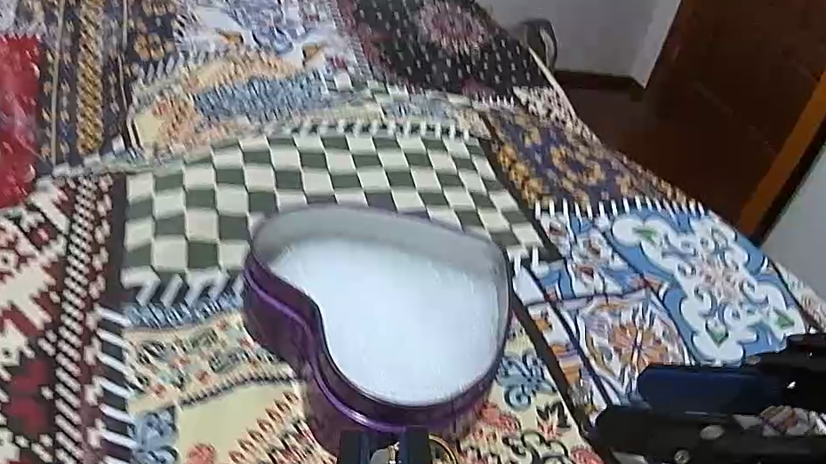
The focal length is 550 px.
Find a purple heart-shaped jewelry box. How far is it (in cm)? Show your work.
Position in the image: (284, 318)
Edge pixels: (247, 328), (507, 328)
Span in pixels = 507 - 247 = 260 px
Real span ≈ 9.2 cm
Depth = focal length * real span / span in pixels = 550 * 9.2 / 260 = 19.5 cm
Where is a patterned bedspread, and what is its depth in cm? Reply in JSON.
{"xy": [41, 407], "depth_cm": 17.0}
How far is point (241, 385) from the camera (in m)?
0.183
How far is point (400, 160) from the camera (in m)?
0.291
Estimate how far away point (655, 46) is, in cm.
181.5
